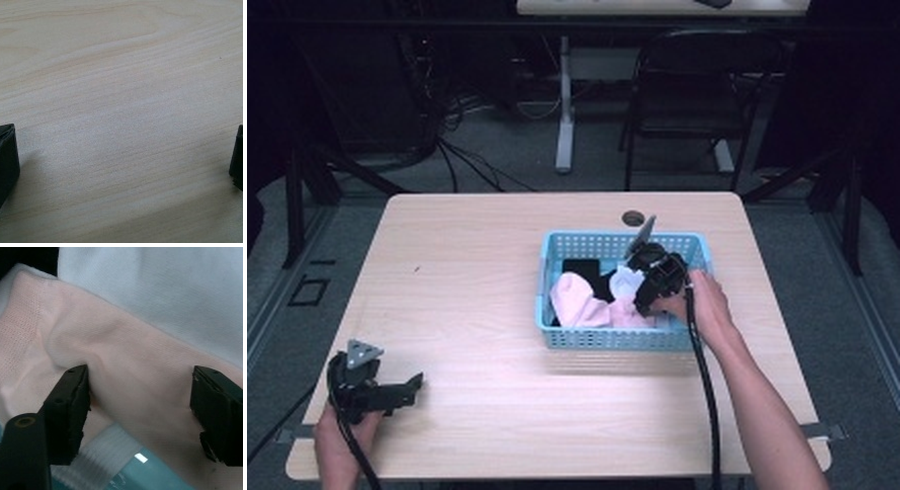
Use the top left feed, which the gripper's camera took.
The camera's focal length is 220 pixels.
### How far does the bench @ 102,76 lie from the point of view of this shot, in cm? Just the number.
12

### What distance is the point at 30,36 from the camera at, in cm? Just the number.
14

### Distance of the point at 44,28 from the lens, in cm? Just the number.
14

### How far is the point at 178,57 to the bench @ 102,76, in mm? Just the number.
47

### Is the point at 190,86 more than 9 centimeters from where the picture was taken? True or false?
True

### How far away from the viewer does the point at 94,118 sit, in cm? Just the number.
11

